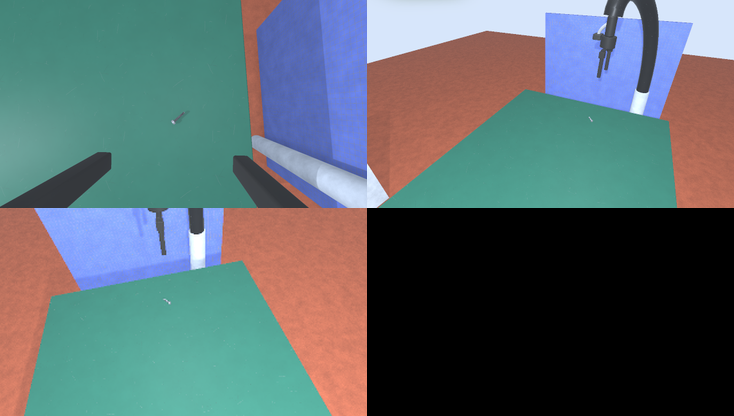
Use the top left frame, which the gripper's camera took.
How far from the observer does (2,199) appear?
0.425 m

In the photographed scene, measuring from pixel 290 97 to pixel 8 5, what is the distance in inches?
41.27

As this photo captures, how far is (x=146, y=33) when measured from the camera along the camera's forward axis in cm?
42.1

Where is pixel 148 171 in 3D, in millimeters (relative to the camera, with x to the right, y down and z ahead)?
(-84, 165, 413)

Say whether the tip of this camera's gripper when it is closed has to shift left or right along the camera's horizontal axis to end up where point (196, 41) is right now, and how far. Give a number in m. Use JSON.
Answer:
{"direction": "right", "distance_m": 0.043}

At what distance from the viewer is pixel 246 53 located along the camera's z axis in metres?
1.136

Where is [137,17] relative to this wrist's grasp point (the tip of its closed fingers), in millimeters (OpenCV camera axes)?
(-104, -263, 277)

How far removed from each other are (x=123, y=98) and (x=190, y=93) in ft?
0.541

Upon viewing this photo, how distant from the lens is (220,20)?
0.415 metres

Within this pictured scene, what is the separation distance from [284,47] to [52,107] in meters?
0.957

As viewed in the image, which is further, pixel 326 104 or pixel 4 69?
pixel 326 104

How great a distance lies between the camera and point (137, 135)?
16.37 inches

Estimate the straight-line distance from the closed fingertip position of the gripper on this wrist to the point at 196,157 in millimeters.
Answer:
279

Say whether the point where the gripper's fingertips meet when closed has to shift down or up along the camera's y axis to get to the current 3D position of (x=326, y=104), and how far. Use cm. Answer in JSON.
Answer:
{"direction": "up", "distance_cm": 4.7}

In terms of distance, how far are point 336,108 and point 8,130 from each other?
956mm

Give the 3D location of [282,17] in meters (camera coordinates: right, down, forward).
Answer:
(0.483, -0.417, 0.825)

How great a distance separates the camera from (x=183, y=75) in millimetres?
415

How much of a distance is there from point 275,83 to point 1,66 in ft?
3.587

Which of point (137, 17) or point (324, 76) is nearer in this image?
point (137, 17)

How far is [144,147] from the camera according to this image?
41.5cm

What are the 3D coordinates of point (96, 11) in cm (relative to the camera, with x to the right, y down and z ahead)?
(-21.7, -23.1, 42.6)

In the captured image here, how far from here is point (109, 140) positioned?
0.418m

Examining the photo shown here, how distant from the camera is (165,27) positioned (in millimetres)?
419

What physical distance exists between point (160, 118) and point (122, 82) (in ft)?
0.424
